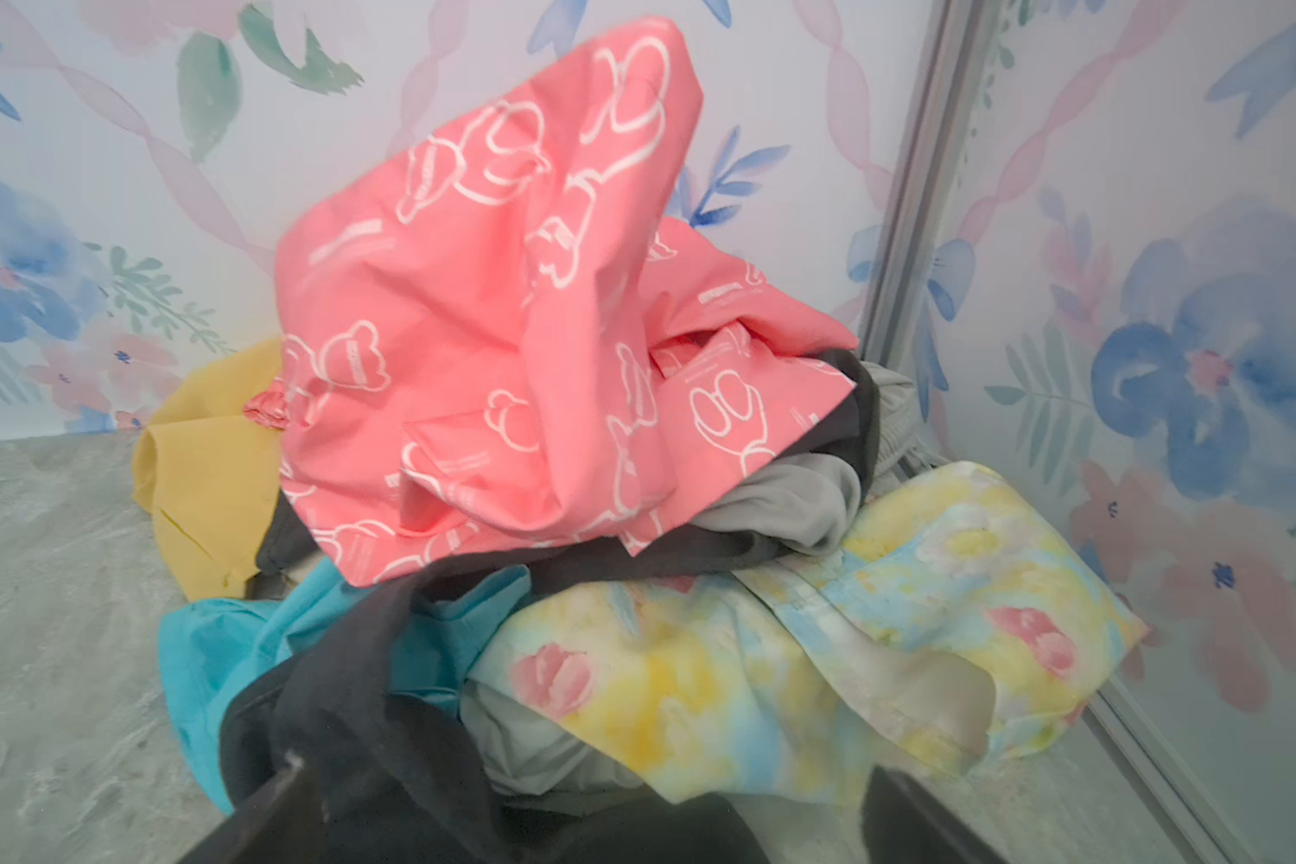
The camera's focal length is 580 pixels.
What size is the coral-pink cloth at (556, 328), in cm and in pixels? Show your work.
Actual size ≈ 25.6 cm
Edges: (284, 489), (706, 241)
Apparent size = √((706 - 284)² + (489 - 241)²) = 489 px
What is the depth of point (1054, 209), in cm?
38.8
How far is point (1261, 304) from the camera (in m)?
0.277
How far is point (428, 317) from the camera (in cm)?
23.5
